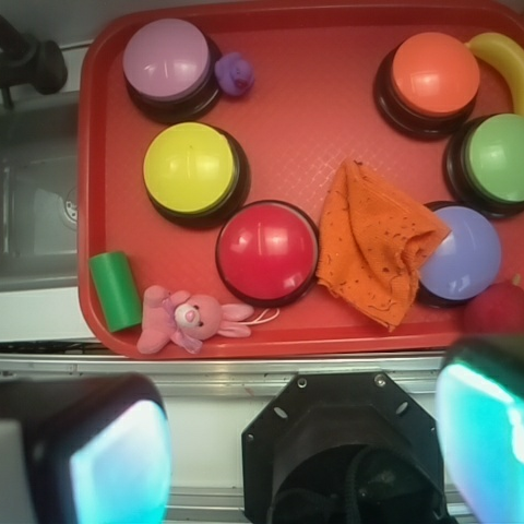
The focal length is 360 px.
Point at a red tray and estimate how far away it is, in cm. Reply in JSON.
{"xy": [304, 109], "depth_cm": 30.8}
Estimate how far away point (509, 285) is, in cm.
27.3
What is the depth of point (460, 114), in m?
0.282
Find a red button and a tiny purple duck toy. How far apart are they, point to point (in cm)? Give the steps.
Red button: at (266, 251), depth ≈ 26.6 cm
Tiny purple duck toy: at (234, 74), depth ≈ 28.1 cm
Offset in the image plane ≈ 14.5 cm
Depth offset = 28.1 - 26.6 = 1.5 cm
Distance = √(offset in the image plane² + depth offset²) = √(14.5² + 1.5²) = 14.6 cm
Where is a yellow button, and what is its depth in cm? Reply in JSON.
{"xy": [191, 168], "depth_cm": 27.0}
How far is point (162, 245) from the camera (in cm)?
29.8
